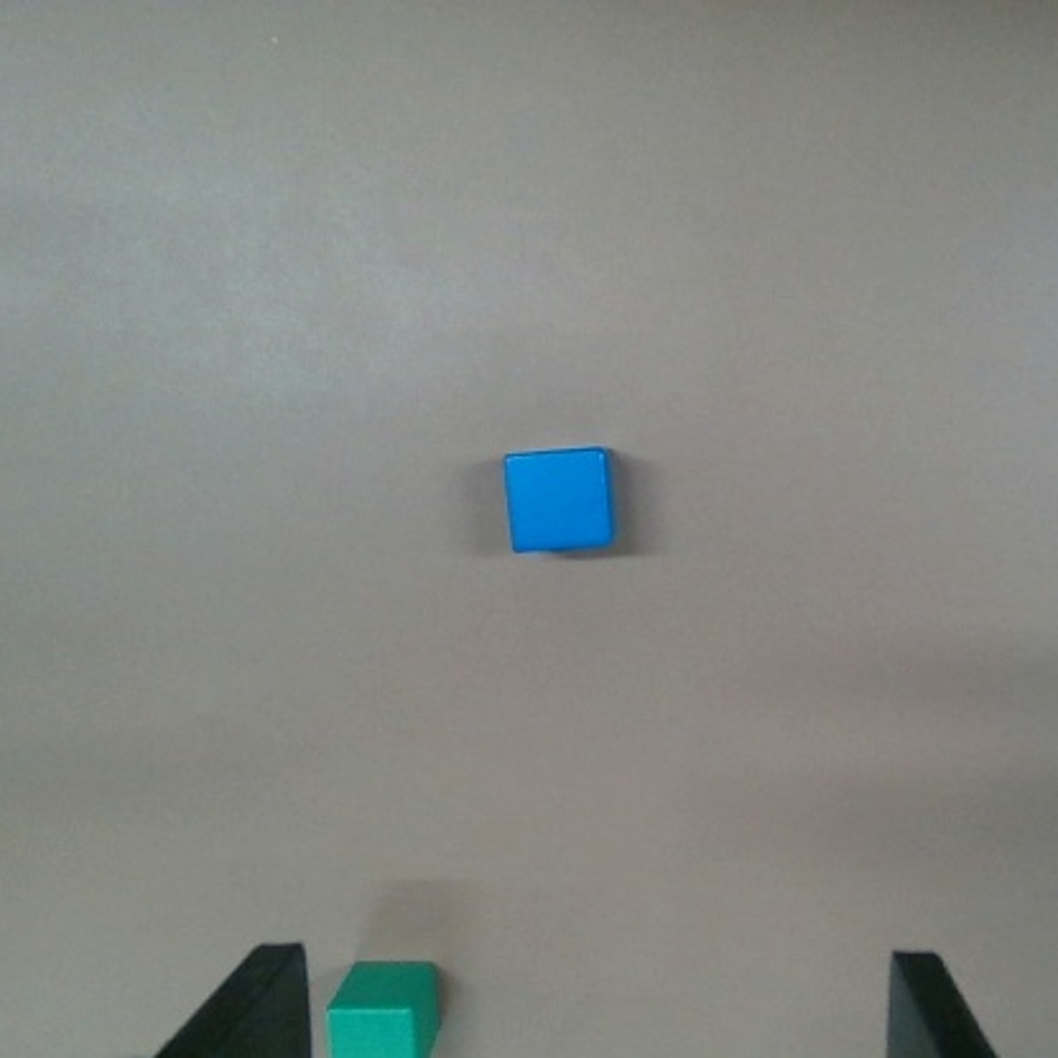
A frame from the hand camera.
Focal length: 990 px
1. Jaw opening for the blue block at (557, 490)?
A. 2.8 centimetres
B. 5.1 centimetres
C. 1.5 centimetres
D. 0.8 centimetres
B
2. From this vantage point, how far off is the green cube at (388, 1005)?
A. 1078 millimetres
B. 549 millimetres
B
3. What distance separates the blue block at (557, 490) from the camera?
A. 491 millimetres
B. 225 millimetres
A
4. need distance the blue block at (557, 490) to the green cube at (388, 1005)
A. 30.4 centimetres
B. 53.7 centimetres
A
